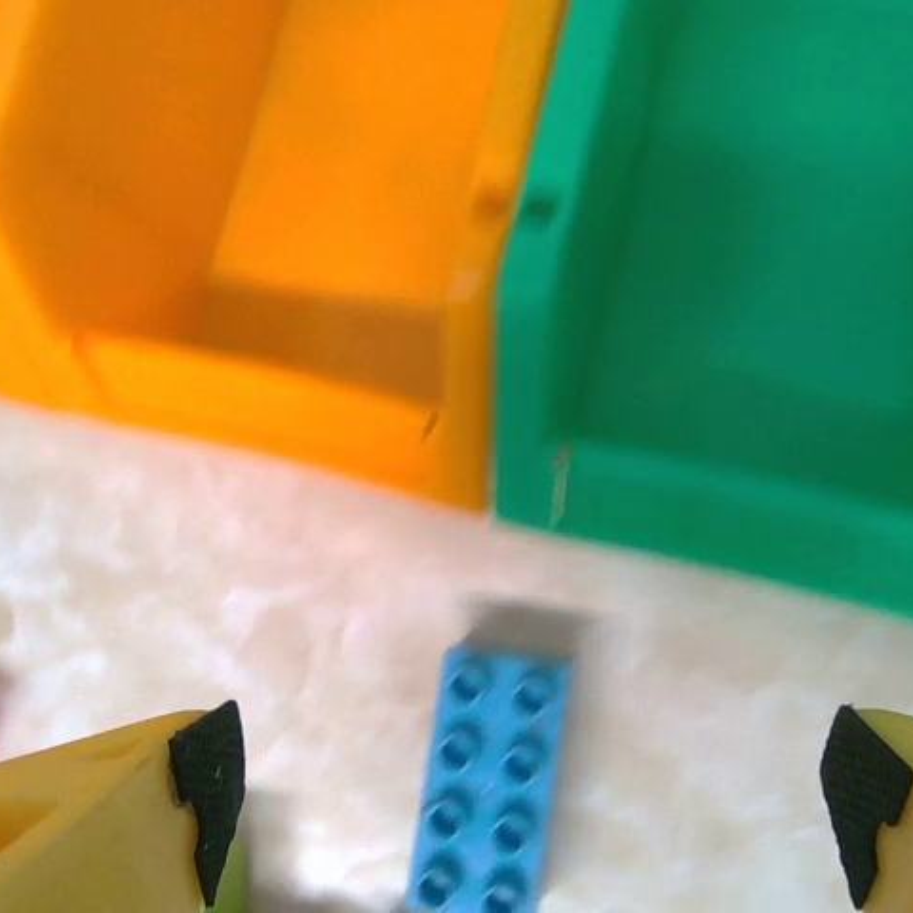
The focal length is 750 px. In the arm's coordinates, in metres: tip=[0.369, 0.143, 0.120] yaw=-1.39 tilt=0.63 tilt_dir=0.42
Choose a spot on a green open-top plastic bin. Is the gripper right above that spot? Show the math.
Green open-top plastic bin: pixel (820, 271)
Spot straight below the gripper: (599, 662)
Error right in the image ≈ 0.062 m
Error up in the image ≈ 0.104 m
Image right, in the arm's axes = (cos(yaw), sin(yaw)) = (cos(-1.39), sin(-1.39)) = (0.180, -0.984)
Image up, in the arm's axes = (-sin(yaw), cos(yaw)) = (0.984, 0.180)
Move = error right · image right + error up · image up = 0.062 · (0.180, -0.984) + 0.104 · (0.984, 0.180) = (0.113, -0.042) m
Target = tip + move = (0.369, 0.143) + (0.113, -0.042) = (0.482, 0.101) m
Distance to move = √(0.113² + (-0.042)²) = 0.121 m
Lined up (within 0.02 m)? 0.121 ≥ 0.02, so no
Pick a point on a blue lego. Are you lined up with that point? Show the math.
Blue lego: pixel (499, 721)
Spot straight below the gripper: (599, 662)
Error right in the image ≈ -0.024 m
Error up in the image ≈ -0.013 m
Image right, in the arm's axes = (cos(yaw), sin(yaw)) = (cos(-1.39), sin(-1.39)) = (0.180, -0.984)
Image up, in the arm's axes = (-sin(yaw), cos(yaw)) = (0.984, 0.180)
Move = error right · image right + error up · image up = -0.024 · (0.180, -0.984) + (-0.013) · (0.984, 0.180) = (-0.017, 0.021) m
Target = tip + move = (0.369, 0.143) + (-0.017, 0.021) = (0.352, 0.164) m
Distance to move = √((-0.017)² + 0.021²) = 0.027 m
Lined up (within 0.02 m)? 0.027 ≥ 0.02, so no
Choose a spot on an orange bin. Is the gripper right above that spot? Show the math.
Orange bin: pixel (229, 210)
Spot straight below the gripper: (599, 662)
Error right in the image ≈ -0.111 m
Error up in the image ≈ 0.135 m
Image right, in the arm's axes = (cos(yaw), sin(yaw)) = (cos(-1.39), sin(-1.39)) = (0.180, -0.984)
Image up, in the arm's axes = (-sin(yaw), cos(yaw)) = (0.984, 0.180)
Move = error right · image right + error up · image up = -0.111 · (0.180, -0.984) + 0.135 · (0.984, 0.180) = (0.113, 0.134) m
Target = tip + move = (0.369, 0.143) + (0.113, 0.134) = (0.482, 0.277) m
Distance to move = √(0.113² + 0.134²) = 0.175 m
Lined up (within 0.02 m)? 0.175 ≥ 0.02, so no
